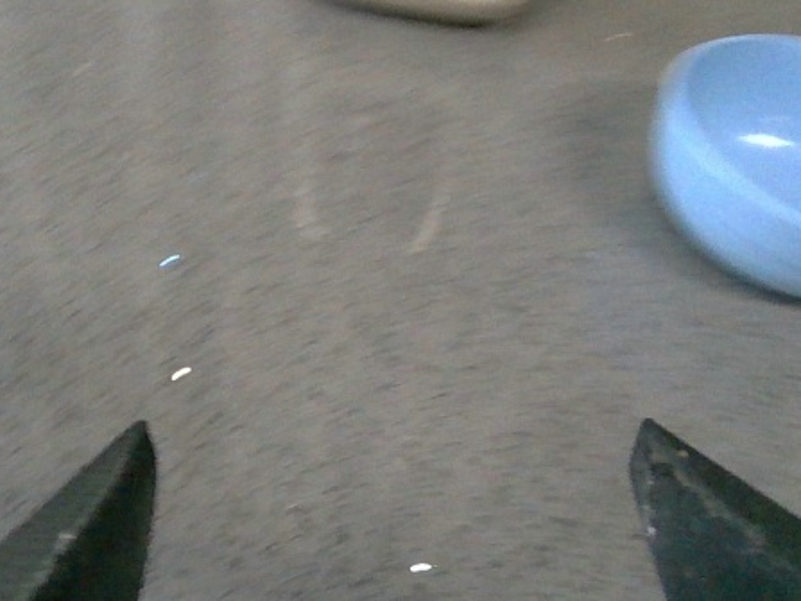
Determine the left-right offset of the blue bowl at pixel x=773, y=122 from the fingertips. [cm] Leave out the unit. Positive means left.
-20.3
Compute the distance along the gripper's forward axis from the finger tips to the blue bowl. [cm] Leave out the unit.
24.6
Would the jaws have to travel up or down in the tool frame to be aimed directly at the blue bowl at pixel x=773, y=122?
down
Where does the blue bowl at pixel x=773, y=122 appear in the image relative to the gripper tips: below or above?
above
